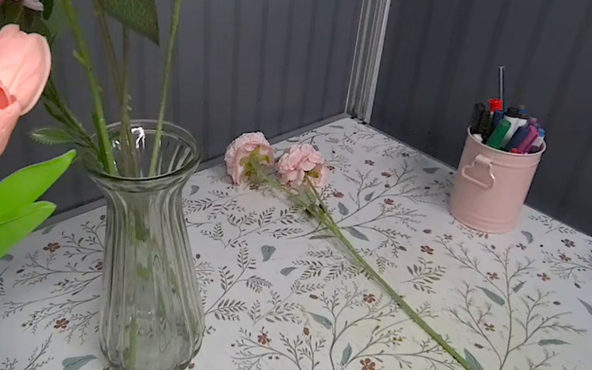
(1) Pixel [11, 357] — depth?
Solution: It's roughly 44.2 cm from the lens.
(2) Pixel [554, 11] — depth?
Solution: It's roughly 74.1 cm from the lens.
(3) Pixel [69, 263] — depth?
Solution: It's roughly 55.5 cm from the lens.
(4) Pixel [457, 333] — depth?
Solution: It's roughly 55.2 cm from the lens.
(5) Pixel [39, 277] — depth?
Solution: It's roughly 52.9 cm from the lens.
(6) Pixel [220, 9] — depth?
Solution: It's roughly 69.7 cm from the lens.
